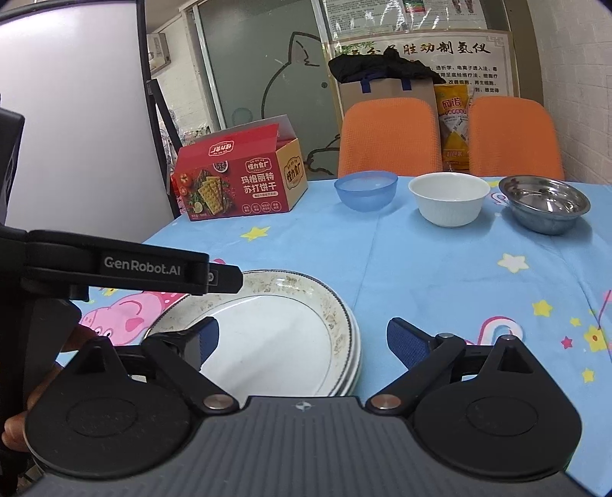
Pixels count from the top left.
Pick the nearer of pixel (309, 282) and pixel (95, 156). -> pixel (309, 282)
For pixel (115, 366) and pixel (139, 224), which is farther from the camera? -> pixel (139, 224)
Guess how far pixel (267, 298) is from the lens. Answer in cm. Digits only. -> 25.6
